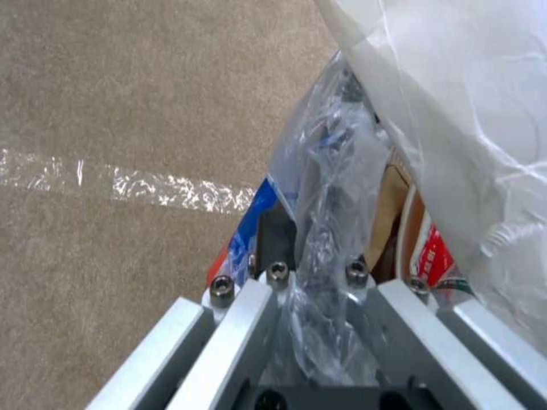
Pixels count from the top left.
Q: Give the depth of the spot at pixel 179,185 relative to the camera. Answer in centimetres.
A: Around 46.0 cm.
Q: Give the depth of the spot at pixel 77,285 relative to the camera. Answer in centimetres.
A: Around 36.2 cm.
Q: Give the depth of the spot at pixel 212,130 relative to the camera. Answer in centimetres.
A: Around 52.2 cm.
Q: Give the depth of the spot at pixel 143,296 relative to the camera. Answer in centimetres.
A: Around 38.6 cm.
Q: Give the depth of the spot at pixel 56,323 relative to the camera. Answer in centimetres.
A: Around 34.1 cm.
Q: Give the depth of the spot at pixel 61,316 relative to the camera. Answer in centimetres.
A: Around 34.5 cm.
